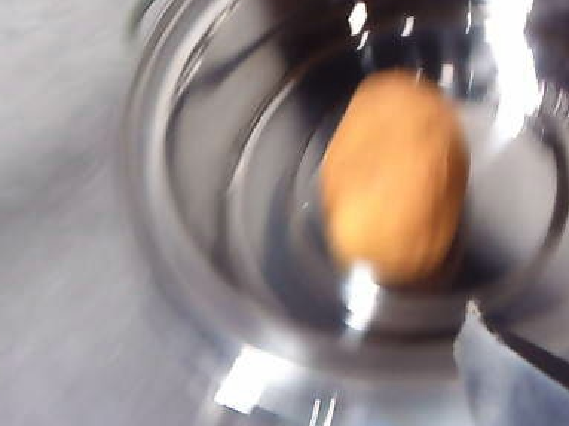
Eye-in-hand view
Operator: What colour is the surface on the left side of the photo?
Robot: Light grey
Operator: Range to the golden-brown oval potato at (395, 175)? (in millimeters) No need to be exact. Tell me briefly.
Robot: The camera sees the golden-brown oval potato at (395, 175) at a depth of 278 millimeters.
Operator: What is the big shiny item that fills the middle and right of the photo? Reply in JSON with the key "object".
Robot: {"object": "metal bowl"}
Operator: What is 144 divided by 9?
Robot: 16
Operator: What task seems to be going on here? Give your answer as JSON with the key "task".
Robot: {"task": "picking up a rounded food-like item from a container or placing it there"}
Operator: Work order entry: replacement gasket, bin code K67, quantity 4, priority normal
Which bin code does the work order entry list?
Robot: The bin code listed is K67.
